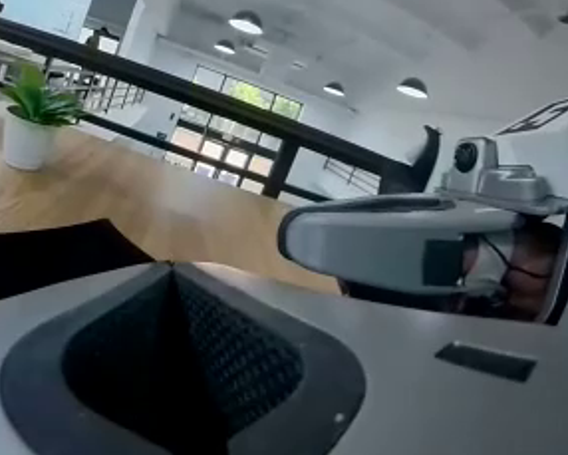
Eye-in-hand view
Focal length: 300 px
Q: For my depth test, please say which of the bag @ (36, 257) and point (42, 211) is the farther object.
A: Point (42, 211) is the farther one.
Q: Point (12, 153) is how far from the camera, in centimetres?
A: About 36 centimetres from the camera.
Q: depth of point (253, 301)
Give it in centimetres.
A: That's 9 centimetres.
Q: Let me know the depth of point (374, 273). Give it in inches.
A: I'd estimate 6 inches.
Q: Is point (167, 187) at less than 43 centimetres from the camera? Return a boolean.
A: false
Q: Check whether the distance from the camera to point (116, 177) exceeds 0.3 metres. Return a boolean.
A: true
